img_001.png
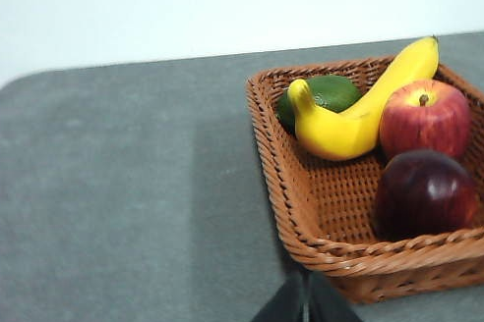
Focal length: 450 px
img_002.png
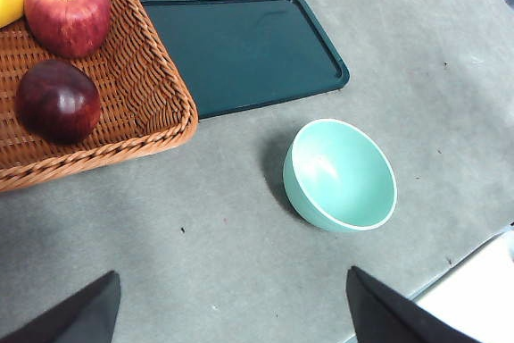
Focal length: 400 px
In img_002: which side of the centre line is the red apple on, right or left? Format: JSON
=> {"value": "left"}
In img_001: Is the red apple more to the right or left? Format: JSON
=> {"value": "right"}
